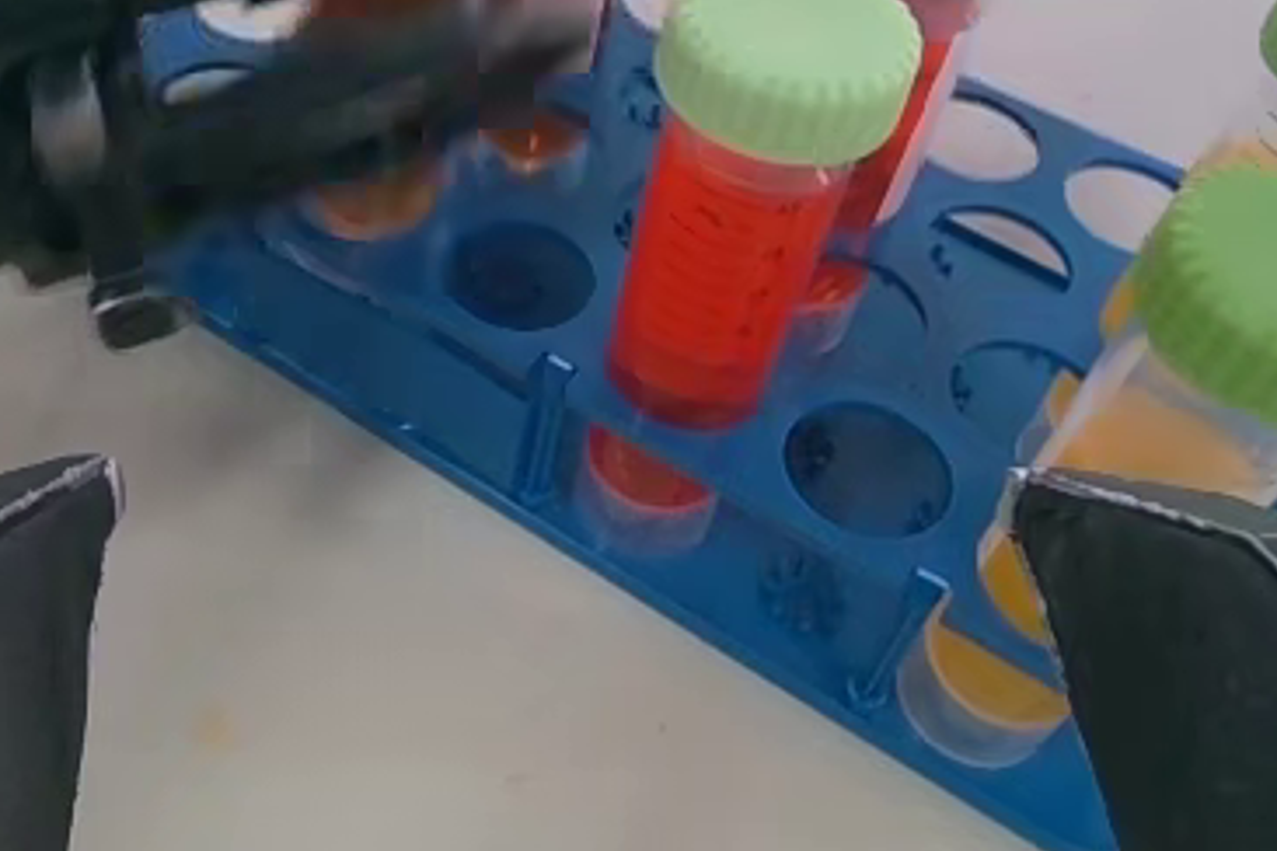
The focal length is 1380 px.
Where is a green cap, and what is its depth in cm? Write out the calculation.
Pixel: (793, 54)
Edge pixels: (667, 16), (906, 95)
Size in pixels = sqrt((906 - 667)^2 + (95 - 16)^2) = 252 px
Physical size ≈ 3.4 cm
Distance = focal length * physical size / size in pixels = 1380 * 3.4 / 252 = 18.6 cm
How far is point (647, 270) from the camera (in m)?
0.22
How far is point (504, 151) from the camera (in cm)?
27.7
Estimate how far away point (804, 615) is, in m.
0.25
